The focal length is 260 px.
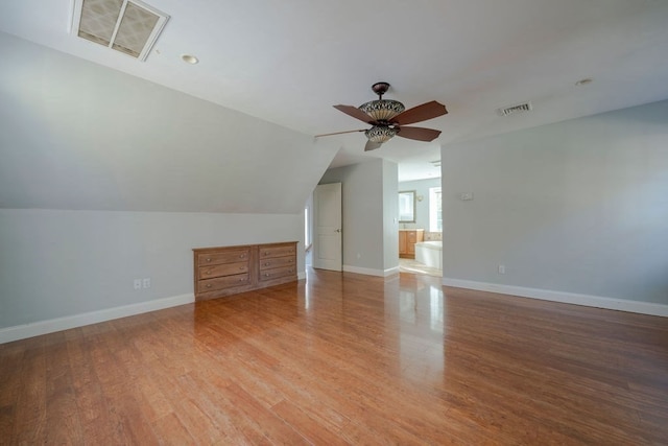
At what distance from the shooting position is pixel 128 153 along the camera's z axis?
284 cm

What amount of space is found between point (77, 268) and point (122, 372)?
1718 mm

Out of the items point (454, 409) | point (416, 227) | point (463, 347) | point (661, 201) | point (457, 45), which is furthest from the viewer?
point (416, 227)

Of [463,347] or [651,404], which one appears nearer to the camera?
[651,404]

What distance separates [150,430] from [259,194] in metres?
3.38

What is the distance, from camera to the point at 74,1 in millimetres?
1591

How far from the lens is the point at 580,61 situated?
227 centimetres

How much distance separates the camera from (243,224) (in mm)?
4582

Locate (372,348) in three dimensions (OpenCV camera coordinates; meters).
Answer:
(0.35, 1.16, 2.40)

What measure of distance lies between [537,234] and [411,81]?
3104mm

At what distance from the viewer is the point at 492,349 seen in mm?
2357

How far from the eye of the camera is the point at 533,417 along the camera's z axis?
154 cm

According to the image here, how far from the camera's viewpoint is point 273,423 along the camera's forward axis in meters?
1.51

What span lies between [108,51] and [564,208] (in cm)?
549

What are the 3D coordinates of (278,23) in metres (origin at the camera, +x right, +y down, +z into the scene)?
(-0.39, -1.38, 1.79)

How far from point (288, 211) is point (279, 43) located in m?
3.52

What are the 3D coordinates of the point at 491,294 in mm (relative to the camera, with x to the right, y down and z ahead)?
(2524, 1140, 4160)

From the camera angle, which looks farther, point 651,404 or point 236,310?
point 236,310

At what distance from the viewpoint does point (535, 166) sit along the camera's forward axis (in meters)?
3.92

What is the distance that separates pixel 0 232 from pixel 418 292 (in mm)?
5110

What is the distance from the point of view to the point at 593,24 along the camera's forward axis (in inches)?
72.8

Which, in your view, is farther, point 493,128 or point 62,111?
point 493,128

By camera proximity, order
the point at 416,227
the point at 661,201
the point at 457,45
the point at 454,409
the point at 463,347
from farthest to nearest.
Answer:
the point at 416,227 → the point at 661,201 → the point at 463,347 → the point at 457,45 → the point at 454,409
